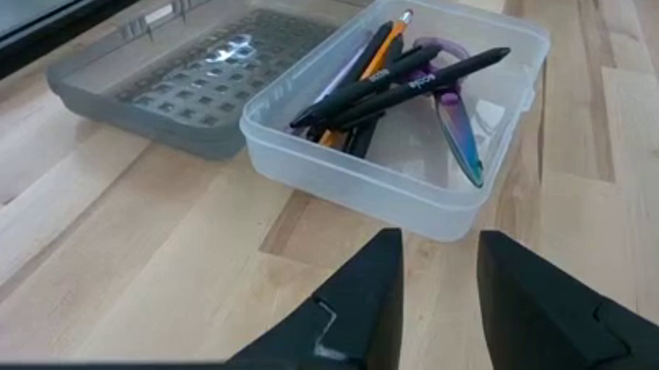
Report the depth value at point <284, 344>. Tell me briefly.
From the viewpoint of this photo, point <284, 344> is 6.4 cm away.
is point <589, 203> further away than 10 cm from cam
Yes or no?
Yes
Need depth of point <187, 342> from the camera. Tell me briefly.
Point <187, 342> lies at roughly 22.7 cm from the camera.
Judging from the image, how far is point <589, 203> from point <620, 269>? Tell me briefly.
The vector from point <589, 203> to point <620, 269> has a length of 4.2 cm.
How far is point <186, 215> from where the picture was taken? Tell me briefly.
The z-distance from the camera to point <186, 215> is 27.6 cm.
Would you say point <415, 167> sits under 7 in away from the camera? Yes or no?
No
